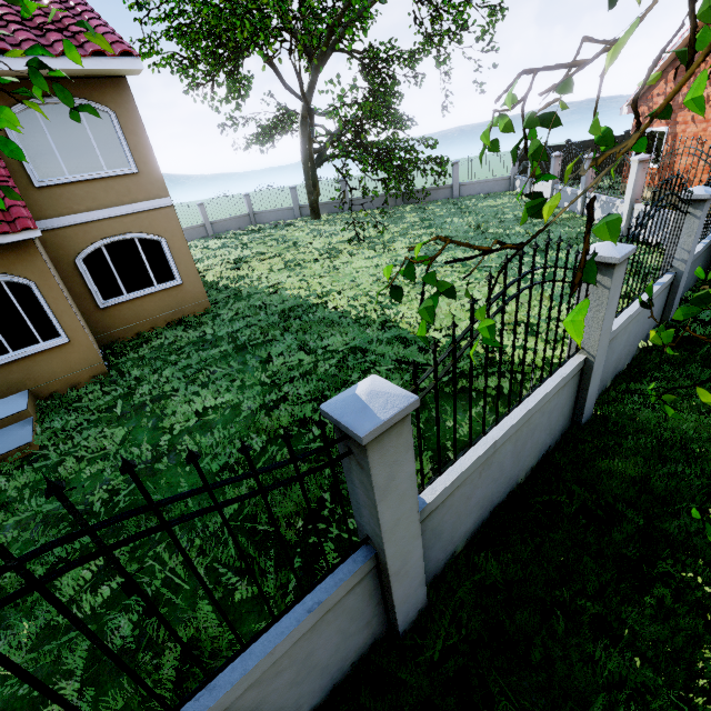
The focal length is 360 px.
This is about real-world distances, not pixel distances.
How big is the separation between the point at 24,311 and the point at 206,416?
14.6 ft

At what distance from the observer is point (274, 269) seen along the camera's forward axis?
47.4 ft

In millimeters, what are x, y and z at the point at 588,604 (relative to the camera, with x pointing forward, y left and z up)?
(3268, -2139, -2292)

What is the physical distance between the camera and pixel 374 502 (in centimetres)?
238

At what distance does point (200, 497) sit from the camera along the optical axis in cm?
508

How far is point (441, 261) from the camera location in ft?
40.6

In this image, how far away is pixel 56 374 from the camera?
775 centimetres

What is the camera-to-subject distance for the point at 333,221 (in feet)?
75.0

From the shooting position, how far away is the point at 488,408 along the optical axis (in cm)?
539

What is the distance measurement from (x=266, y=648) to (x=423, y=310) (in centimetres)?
240

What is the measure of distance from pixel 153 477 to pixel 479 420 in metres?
4.97

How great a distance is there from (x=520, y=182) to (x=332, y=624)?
82.9 ft

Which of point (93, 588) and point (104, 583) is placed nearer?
point (104, 583)

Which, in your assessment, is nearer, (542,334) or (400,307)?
(542,334)

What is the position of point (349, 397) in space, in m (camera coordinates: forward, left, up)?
(2.24, 0.04, -0.26)

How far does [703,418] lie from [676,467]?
4.05 feet

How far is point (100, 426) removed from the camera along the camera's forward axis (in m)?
6.50

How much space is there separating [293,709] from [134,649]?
1.95 m

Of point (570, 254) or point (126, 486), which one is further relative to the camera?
point (570, 254)

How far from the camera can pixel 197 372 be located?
26.1 ft

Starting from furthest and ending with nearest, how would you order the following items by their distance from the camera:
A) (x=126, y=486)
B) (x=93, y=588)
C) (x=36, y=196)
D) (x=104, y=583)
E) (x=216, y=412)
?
(x=36, y=196)
(x=216, y=412)
(x=126, y=486)
(x=93, y=588)
(x=104, y=583)

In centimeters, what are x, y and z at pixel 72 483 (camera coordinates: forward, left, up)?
(545, 433, -197)

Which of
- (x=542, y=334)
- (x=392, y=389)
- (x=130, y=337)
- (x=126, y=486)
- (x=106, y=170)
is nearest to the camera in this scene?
(x=392, y=389)
